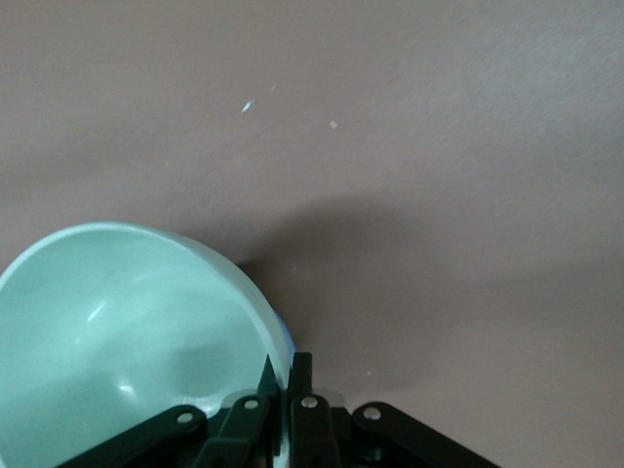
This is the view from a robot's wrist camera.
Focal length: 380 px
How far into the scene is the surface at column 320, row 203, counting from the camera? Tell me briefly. Close to 24.8 centimetres.
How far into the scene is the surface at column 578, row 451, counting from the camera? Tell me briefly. Close to 24.0 centimetres.
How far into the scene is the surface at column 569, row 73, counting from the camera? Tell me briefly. Close to 20.4 centimetres.
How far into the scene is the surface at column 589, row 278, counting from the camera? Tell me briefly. Close to 22.0 centimetres.
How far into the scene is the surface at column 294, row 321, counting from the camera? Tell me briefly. Close to 26.7 centimetres.
